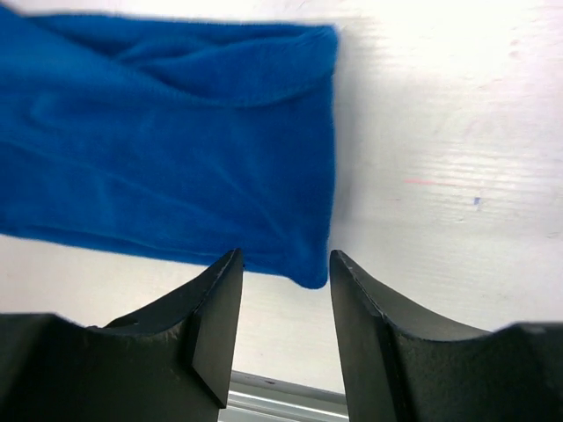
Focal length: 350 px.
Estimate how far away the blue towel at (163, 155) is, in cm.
21.9
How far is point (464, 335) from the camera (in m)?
0.062
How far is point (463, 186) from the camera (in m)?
0.185
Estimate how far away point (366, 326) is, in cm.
8.0
